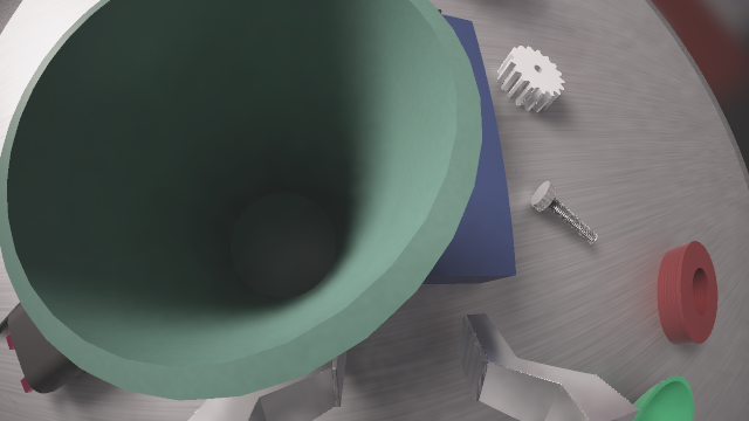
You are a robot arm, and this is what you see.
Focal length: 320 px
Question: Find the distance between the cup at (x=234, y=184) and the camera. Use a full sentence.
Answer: The distance between the lens and the cup at (x=234, y=184) is 4.0 inches.

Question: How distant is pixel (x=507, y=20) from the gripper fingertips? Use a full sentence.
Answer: Pixel (x=507, y=20) sits 8.5 inches from the gripper's fingertips.

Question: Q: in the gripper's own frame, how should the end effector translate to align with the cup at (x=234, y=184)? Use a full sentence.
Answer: You point straight at the cup at (x=234, y=184) after moving 2.3 inches left and 2.1 inches up.

